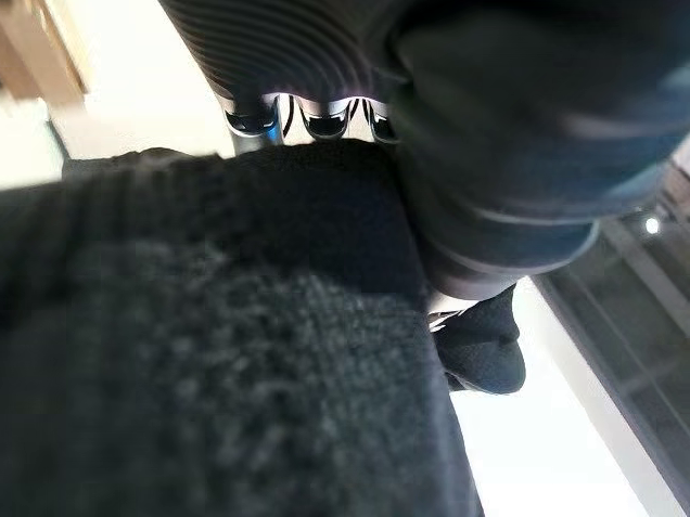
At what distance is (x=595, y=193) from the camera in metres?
0.060

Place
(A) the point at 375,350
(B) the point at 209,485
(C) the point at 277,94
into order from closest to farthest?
(B) the point at 209,485
(A) the point at 375,350
(C) the point at 277,94

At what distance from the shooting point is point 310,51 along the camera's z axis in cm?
7.6

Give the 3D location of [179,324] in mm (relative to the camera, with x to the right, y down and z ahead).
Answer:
(-30, 12, 62)

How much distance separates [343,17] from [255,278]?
52mm

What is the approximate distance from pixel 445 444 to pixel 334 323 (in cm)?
3.3

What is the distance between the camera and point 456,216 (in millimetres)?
76

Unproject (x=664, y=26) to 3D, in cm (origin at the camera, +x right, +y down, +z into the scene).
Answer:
(3.8, -2.8, 4.0)

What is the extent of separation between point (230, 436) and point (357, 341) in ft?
0.096

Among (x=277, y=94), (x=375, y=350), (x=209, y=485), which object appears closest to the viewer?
(x=209, y=485)

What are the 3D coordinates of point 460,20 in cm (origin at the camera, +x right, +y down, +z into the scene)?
(1.6, -3.4, 5.0)

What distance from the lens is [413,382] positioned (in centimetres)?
6.9

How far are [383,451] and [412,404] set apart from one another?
1.1 cm

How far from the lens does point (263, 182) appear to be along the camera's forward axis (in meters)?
0.086

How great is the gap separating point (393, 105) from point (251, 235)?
0.133 ft

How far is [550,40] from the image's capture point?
4.5cm

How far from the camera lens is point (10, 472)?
0.042 metres

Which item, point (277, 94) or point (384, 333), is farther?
point (277, 94)

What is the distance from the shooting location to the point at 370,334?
0.072 metres

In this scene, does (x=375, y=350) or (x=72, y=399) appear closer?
(x=72, y=399)

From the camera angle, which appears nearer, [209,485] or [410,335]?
[209,485]

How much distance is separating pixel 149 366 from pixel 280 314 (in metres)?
0.024

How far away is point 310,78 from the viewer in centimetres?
8.5
